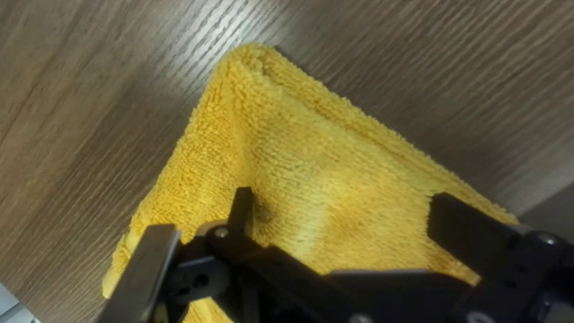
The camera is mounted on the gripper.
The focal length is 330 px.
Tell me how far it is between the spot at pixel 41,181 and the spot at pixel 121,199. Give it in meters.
It's about 0.061 meters.
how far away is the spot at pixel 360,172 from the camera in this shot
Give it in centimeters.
It's about 15.1 centimeters away.
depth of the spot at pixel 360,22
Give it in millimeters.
That's 146 millimeters.
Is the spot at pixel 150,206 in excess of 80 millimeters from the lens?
yes
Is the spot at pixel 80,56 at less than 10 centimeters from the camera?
no
